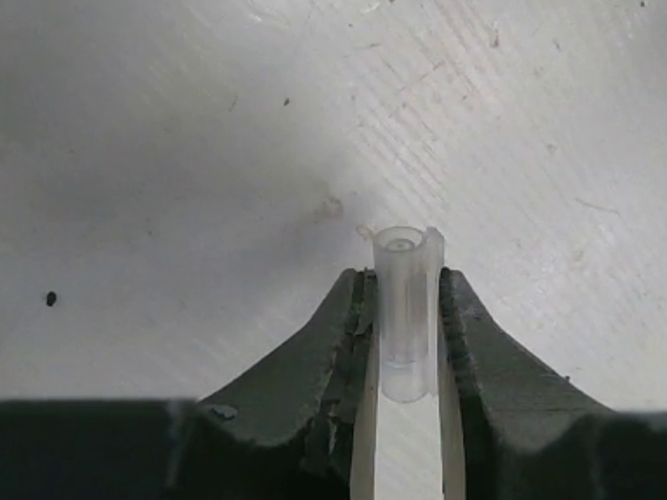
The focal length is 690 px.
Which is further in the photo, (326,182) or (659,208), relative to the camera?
(659,208)

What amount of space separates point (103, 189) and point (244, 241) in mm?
34

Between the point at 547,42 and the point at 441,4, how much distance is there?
1.22 inches

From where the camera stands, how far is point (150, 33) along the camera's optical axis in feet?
0.480

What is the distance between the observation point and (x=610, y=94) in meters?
0.176

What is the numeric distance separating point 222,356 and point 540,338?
0.093 metres

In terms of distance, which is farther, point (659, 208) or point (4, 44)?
point (659, 208)

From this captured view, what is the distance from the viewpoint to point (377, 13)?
15.4cm

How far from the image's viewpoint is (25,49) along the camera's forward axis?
0.468ft

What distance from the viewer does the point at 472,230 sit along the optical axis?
18.3cm

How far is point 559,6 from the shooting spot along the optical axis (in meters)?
0.163

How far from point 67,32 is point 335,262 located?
81mm

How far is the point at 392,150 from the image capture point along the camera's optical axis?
0.554ft

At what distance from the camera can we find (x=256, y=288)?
17.6cm

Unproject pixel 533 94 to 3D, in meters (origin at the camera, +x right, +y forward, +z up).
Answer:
(0.052, 0.171, 0.040)

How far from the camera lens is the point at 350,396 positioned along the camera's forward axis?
0.274 ft

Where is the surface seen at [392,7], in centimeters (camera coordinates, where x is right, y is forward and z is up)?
(1.4, 15.4, 5.6)

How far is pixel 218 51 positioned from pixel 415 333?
77 millimetres

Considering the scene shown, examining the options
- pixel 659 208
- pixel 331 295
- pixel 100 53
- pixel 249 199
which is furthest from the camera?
pixel 659 208

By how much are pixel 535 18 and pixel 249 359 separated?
0.114m

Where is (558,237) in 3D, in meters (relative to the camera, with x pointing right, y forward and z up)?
(0.064, 0.190, 0.003)

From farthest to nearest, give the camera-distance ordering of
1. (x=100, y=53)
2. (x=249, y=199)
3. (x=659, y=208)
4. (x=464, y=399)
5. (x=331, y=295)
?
(x=659, y=208) > (x=249, y=199) > (x=100, y=53) > (x=331, y=295) > (x=464, y=399)

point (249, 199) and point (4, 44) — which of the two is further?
point (249, 199)
